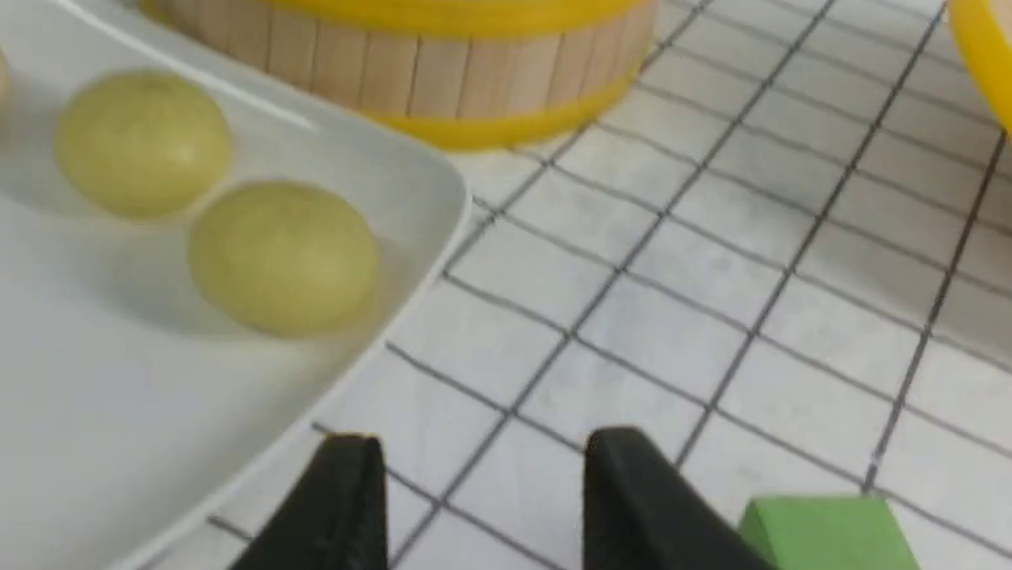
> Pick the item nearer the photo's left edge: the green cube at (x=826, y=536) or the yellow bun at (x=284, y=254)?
the yellow bun
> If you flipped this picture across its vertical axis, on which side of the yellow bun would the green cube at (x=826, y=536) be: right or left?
left
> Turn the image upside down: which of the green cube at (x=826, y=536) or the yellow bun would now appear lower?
the yellow bun
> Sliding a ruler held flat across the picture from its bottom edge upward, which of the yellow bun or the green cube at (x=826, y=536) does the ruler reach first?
the green cube
